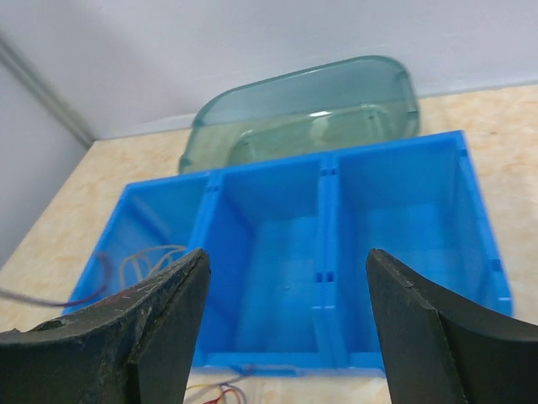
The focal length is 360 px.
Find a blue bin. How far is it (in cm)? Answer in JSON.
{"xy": [287, 218], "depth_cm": 53.7}
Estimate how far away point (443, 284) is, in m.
0.41
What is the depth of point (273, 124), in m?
0.70
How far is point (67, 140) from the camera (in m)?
0.86
